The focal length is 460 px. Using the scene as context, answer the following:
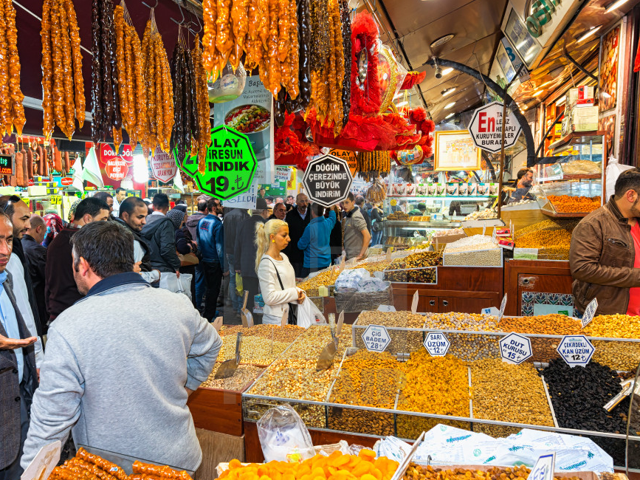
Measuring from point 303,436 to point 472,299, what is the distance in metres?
3.44

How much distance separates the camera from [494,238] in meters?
5.76

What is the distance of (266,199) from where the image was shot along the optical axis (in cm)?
423

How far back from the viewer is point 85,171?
8323mm

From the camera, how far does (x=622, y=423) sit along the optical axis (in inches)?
83.1

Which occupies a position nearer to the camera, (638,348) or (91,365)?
(91,365)

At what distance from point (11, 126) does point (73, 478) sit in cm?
161

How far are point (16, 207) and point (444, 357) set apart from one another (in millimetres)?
4441

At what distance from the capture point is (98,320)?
5.69ft

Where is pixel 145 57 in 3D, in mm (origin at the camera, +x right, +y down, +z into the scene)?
(-1079, -1126, 2868)

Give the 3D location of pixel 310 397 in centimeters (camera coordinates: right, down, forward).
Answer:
(-5, 88, 255)

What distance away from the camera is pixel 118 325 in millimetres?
1758

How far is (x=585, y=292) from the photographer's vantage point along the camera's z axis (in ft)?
12.1

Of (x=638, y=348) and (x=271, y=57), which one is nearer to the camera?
(x=271, y=57)

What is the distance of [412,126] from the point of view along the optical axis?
5.60 meters

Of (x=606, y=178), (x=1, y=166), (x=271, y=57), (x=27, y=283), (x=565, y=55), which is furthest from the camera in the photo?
(x=1, y=166)

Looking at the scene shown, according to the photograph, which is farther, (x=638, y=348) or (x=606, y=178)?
(x=606, y=178)

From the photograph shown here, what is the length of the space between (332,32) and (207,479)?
2737mm

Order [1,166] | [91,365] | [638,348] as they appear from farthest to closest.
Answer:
[1,166], [638,348], [91,365]

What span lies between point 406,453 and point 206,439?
1436 mm

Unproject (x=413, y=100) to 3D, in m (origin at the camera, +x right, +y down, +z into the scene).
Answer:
(2.29, -3.42, 11.43)

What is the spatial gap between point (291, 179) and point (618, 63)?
4.27 m

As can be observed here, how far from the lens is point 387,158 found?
702 centimetres
